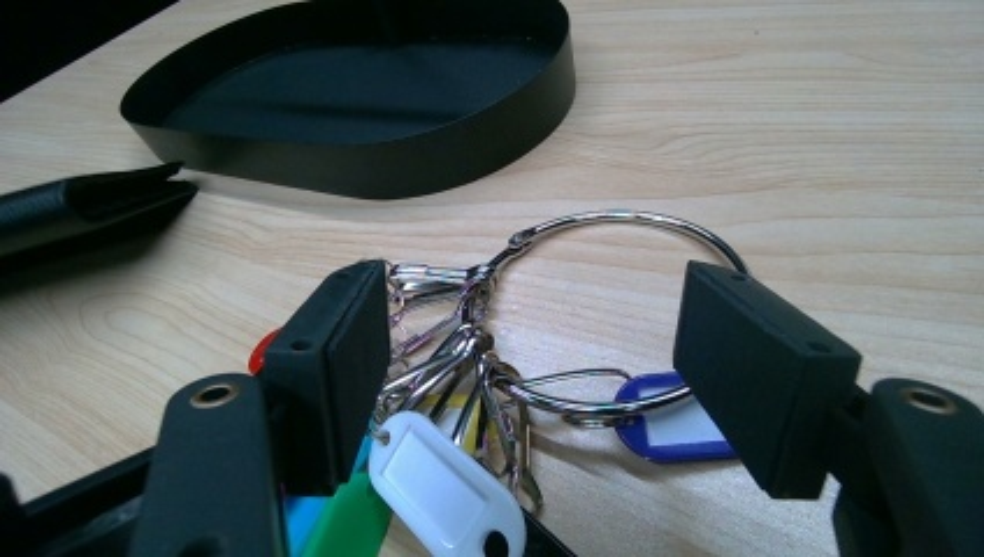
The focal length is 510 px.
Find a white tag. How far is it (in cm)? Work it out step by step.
Location: (456, 507)
Endpoints: (411, 529), (477, 463)
Span in the image = sqrt((477 - 411)**2 + (529 - 463)**2) = 93 px
Real span ~ 2.1 cm
Distance = focal length * real span / span in the image = 510 * 2.1 / 93 = 11.5 cm
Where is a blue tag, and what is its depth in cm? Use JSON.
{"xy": [674, 435], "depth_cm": 12.2}
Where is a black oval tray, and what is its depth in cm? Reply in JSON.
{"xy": [374, 98], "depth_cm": 29.8}
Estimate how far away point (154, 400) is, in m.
0.179
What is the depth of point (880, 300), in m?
0.141
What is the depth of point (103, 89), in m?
0.427
